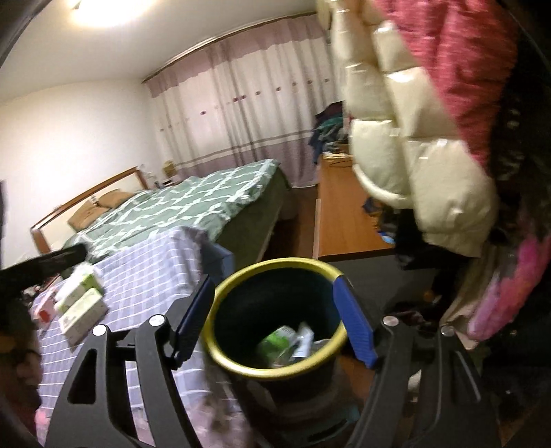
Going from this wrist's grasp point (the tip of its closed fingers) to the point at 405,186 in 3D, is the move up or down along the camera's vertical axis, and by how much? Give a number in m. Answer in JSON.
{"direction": "up", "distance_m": 0.089}

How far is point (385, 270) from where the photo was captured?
21.28 inches

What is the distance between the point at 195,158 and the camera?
10.129ft

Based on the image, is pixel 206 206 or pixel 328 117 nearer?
pixel 206 206

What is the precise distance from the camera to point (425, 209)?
0.193 meters

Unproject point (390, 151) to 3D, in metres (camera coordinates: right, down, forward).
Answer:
(0.153, -0.098, 0.235)

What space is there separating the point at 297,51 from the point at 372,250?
2846mm

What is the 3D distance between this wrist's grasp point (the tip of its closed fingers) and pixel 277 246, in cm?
174.7

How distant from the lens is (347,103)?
296 mm

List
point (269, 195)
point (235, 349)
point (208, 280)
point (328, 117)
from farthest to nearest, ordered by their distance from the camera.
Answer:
1. point (328, 117)
2. point (269, 195)
3. point (235, 349)
4. point (208, 280)

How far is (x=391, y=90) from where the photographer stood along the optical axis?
0.627 ft

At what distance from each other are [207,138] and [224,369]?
127.05 inches

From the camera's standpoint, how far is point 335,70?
2198mm

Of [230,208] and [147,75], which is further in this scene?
[147,75]

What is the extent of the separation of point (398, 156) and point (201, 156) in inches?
128.51

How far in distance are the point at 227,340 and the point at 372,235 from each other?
50.6 centimetres

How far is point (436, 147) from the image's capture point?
6.39 inches

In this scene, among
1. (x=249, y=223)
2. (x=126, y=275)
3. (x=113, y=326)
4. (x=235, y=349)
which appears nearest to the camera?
(x=113, y=326)

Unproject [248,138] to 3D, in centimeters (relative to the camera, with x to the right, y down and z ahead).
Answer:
(-35.6, -124.2, 281.4)

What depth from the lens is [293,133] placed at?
2662 millimetres

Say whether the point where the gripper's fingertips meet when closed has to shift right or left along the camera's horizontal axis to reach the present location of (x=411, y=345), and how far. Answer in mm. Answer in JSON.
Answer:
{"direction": "right", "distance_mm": 49}

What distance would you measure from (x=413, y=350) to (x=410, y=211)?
299 millimetres

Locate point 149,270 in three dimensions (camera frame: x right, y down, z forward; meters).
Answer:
(-0.257, 0.092, 0.377)

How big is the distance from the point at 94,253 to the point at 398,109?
1.664 metres

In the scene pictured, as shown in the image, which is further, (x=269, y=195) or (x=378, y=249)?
(x=269, y=195)

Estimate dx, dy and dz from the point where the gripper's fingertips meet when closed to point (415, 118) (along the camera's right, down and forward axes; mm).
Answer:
(152, -152, 39)

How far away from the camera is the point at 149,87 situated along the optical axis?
261.9 centimetres
